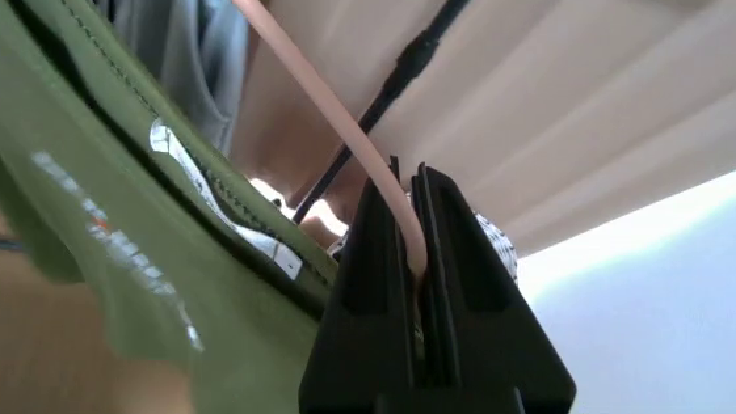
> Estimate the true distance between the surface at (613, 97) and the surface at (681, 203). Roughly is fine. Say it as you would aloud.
thirty-five centimetres
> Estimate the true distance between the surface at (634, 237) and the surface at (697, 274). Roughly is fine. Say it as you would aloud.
seventeen centimetres
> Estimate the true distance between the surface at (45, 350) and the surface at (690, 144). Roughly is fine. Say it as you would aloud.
one hundred thirty-seven centimetres
